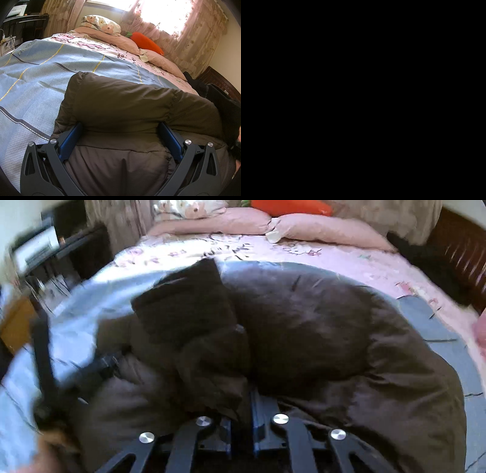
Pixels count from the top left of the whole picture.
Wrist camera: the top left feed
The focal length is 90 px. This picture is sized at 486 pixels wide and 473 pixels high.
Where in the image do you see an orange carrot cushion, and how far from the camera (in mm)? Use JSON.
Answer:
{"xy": [146, 42], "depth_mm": 891}

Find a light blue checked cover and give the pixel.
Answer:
(37, 75)

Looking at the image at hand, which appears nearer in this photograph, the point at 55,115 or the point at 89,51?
the point at 55,115

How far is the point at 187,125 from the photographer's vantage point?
0.324 feet

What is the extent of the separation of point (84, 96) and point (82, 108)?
0.01 m

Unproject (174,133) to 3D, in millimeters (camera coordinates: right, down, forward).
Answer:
(60, 41, 84)

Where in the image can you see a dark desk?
(27, 24)

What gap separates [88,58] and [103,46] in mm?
341

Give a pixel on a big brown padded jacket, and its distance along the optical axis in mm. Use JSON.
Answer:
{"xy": [120, 102], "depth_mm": 98}

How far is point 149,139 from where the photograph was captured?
0.10 metres

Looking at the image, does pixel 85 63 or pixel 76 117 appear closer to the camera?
pixel 76 117

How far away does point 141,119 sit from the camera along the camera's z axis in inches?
4.09

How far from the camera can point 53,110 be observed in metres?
0.10

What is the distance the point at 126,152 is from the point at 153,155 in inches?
1.17

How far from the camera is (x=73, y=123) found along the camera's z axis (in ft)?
0.33

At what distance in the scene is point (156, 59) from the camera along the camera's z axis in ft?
2.35

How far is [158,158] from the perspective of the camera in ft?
0.24

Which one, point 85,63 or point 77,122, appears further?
point 85,63

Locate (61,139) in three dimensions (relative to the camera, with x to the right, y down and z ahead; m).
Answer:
(-0.056, 0.042, 0.068)

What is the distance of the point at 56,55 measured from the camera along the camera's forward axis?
0.21 meters

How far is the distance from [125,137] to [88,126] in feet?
0.15
